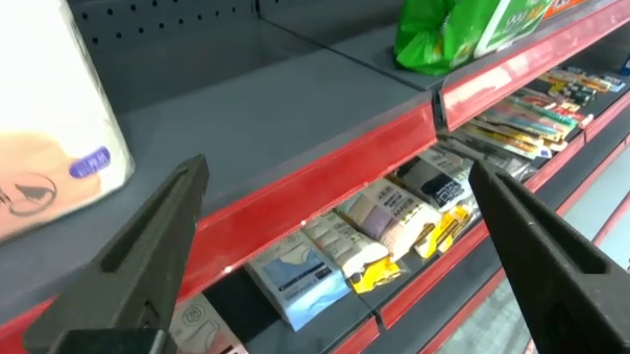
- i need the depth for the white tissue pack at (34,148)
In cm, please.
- 18.6 centimetres
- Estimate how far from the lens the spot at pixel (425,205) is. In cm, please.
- 66.9 centimetres
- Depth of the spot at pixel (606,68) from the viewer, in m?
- 1.243 metres
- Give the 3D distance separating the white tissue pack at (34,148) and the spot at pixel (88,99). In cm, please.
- 3.8 centimetres
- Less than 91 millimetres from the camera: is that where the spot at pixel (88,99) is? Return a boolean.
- False
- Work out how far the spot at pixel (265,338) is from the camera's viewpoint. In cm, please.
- 55.3 centimetres
